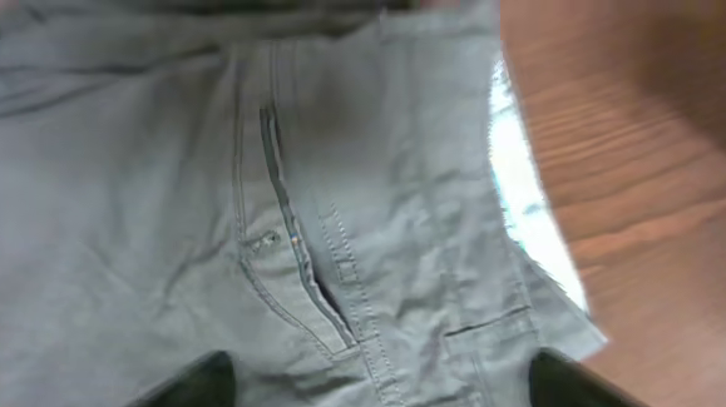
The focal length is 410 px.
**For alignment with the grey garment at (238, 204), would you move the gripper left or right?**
Left

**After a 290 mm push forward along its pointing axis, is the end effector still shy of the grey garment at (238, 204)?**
No

